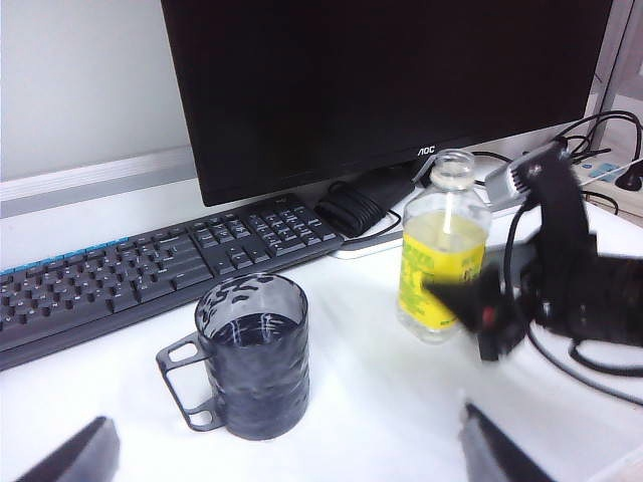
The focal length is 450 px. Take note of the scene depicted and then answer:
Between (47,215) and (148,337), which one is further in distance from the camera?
(47,215)

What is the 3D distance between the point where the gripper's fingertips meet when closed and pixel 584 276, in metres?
0.256

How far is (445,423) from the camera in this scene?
0.346 metres

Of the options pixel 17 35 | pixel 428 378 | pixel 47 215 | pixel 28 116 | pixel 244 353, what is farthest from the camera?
pixel 47 215

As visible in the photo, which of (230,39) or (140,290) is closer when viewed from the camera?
(230,39)

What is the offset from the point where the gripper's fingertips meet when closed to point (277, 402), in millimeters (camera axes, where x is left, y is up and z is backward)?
(27, -73, -223)

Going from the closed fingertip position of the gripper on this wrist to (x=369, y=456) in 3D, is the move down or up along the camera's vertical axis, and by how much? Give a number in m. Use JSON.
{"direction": "down", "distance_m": 0.114}

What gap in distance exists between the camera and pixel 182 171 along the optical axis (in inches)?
21.10

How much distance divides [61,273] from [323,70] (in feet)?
1.106

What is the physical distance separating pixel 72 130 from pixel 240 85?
19.7 centimetres

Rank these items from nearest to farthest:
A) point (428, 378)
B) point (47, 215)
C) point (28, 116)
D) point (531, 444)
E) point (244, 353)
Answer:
point (244, 353) → point (531, 444) → point (428, 378) → point (28, 116) → point (47, 215)

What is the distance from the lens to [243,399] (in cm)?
31.1

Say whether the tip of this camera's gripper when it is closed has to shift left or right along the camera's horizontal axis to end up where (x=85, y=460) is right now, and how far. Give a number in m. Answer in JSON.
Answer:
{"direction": "left", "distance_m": 0.035}

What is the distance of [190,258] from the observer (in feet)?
1.589

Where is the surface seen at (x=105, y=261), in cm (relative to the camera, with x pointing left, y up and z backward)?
(23.8, -2.1, -48.6)

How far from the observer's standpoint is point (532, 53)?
0.549 meters

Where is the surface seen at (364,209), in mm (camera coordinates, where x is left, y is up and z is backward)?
(-42, 41, -564)

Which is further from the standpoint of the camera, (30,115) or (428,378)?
(30,115)

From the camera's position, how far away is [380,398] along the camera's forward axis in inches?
14.41

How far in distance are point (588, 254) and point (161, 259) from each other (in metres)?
0.395

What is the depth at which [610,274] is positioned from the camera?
0.279 m

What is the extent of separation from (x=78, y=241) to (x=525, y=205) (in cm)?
46.5

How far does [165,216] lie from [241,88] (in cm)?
20.8

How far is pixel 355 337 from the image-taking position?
0.422 metres

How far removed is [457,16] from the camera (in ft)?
1.570

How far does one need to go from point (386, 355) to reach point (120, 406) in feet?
0.725

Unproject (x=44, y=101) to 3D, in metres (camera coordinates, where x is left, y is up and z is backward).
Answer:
(0.282, 0.139, -0.453)
